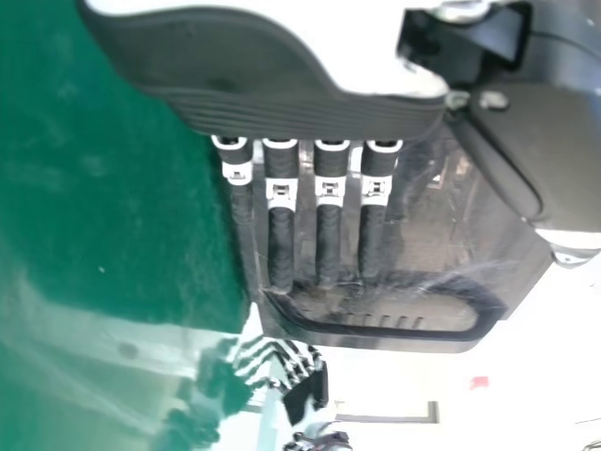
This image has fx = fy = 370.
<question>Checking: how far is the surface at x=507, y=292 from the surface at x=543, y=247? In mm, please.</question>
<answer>Approximately 52 millimetres</answer>
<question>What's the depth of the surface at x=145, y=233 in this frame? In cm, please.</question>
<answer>Approximately 14.7 centimetres</answer>
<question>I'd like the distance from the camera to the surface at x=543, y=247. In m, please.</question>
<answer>Approximately 0.238 metres</answer>
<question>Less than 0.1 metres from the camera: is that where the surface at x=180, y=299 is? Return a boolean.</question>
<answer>False</answer>
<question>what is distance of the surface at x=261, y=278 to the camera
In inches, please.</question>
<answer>Approximately 11.2 inches</answer>
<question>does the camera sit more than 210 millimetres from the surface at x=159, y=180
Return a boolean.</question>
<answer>False</answer>
